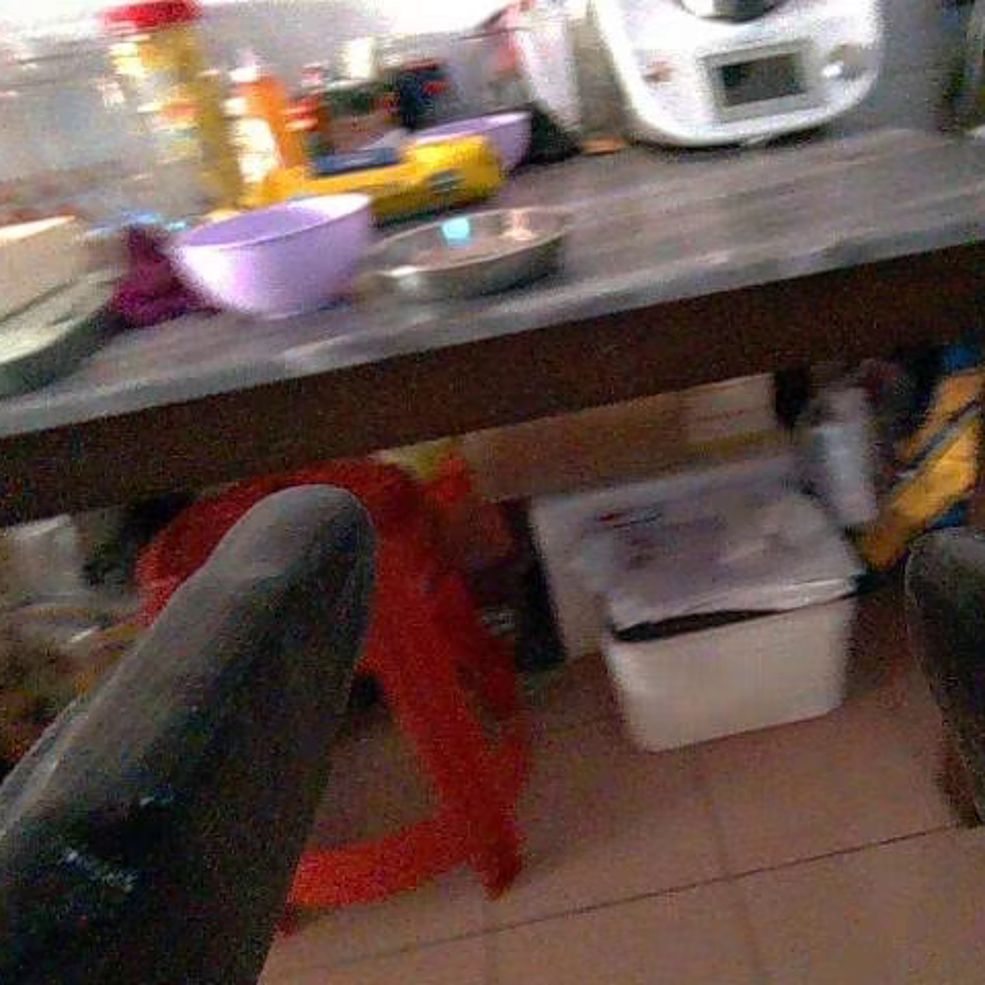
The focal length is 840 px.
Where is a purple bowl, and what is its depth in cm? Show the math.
Position in the image: (278, 261)
Edge pixels: (190, 283), (375, 237)
Size in pixels = √((375 - 190)² + (283 - 237)²) = 191 px
Real size ≈ 13.0 cm
Depth = focal length · real size / size in pixels = 840 · 13.0 / 191 = 57.2 cm
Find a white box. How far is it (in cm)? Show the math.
Position in the image: (670, 682)
Edge pixels: (618, 694), (845, 660)
Size in pixels = √((845 - 618)² + (694 - 660)²) = 230 px
Real size ≈ 28.9 cm
Depth = focal length · real size / size in pixels = 840 · 28.9 / 230 = 105.5 cm
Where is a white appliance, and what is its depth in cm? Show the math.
Position in the image: (711, 72)
Edge pixels: (614, 72), (877, 72)
Size in pixels = 877 - 614 = 263 px
Real size ≈ 27.2 cm
Depth = focal length · real size / size in pixels = 840 · 27.2 / 263 = 86.9 cm
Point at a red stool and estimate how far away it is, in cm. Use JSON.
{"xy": [442, 667], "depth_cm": 84.0}
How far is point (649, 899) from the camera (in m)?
0.92
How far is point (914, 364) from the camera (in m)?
1.09
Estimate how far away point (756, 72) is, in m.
0.86
